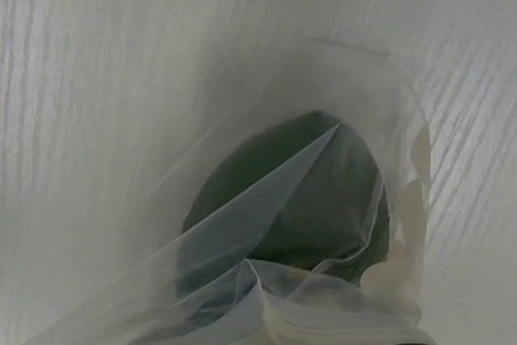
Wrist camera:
gap fingertips the bag at 281,315: 2.5cm
